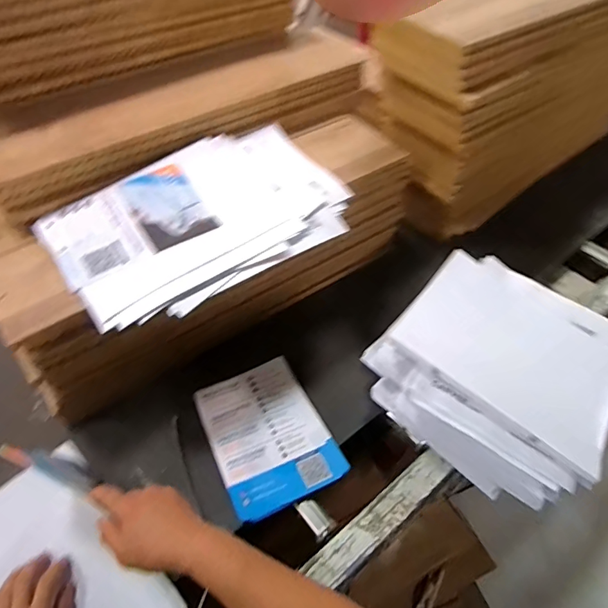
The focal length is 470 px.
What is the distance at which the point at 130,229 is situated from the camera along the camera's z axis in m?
0.649

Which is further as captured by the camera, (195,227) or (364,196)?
(364,196)

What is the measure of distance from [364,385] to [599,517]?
1.287 meters

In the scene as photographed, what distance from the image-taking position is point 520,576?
1406 millimetres

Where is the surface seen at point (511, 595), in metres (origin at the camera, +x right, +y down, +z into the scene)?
(0.604, 0.847, 1.355)

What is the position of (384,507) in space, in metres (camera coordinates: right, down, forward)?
(0.109, 0.276, 0.633)

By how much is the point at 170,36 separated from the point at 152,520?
2.522 feet

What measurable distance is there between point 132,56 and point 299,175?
359 mm

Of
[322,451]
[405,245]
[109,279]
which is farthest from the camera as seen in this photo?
[405,245]

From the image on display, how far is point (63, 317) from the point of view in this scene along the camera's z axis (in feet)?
1.854

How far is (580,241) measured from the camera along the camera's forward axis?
3.295 ft

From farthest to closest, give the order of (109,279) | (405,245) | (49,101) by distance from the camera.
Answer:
1. (405,245)
2. (49,101)
3. (109,279)

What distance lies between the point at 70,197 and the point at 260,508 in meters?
0.511

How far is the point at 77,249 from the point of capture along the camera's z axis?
0.629 meters

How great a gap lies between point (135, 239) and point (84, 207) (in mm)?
106

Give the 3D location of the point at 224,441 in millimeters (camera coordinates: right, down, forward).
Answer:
(-115, 199, 677)

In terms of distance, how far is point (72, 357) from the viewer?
1.986ft

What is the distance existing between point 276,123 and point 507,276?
474 mm

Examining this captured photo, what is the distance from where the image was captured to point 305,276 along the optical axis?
2.759 ft

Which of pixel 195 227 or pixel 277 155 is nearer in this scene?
pixel 195 227

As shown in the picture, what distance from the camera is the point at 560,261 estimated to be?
993 mm

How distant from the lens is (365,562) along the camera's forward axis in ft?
1.921

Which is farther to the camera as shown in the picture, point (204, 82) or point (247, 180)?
point (204, 82)
